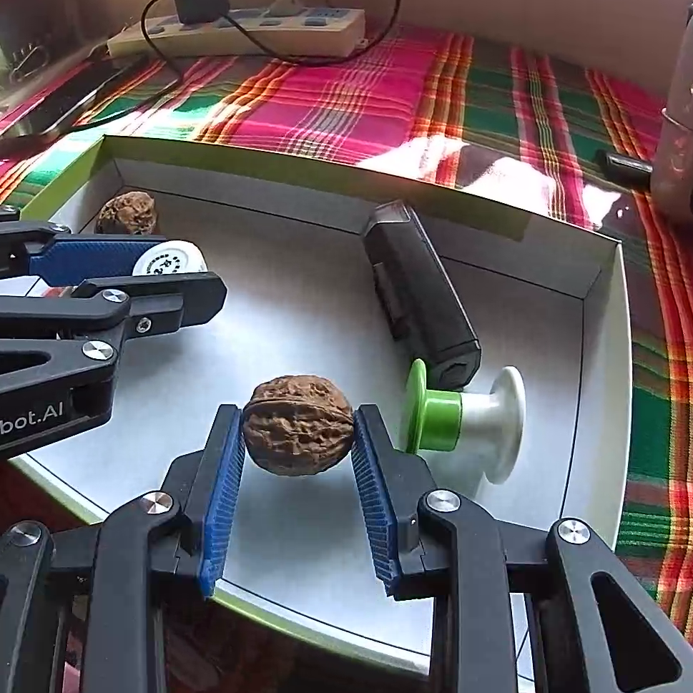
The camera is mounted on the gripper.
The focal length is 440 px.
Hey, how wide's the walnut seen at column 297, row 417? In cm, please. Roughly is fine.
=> 3
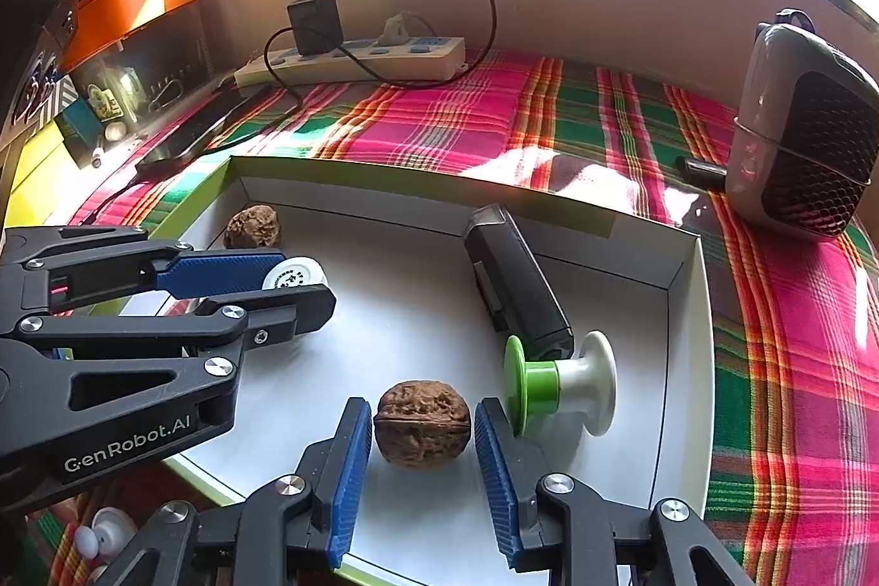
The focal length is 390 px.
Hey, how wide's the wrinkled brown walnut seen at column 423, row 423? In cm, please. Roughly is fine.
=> 3
